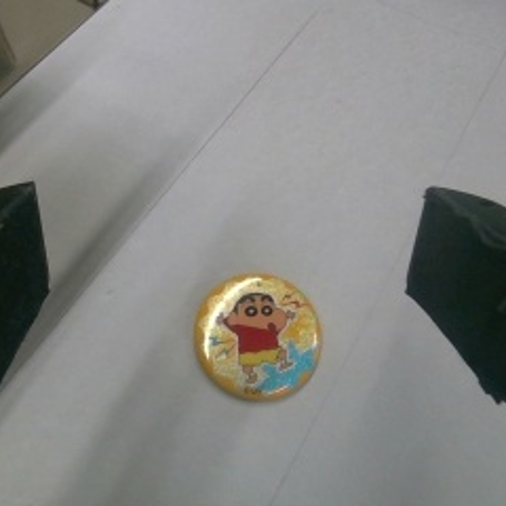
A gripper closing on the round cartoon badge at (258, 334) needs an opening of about 43 millimeters.
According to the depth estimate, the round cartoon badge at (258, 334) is 157 millimeters from the camera.
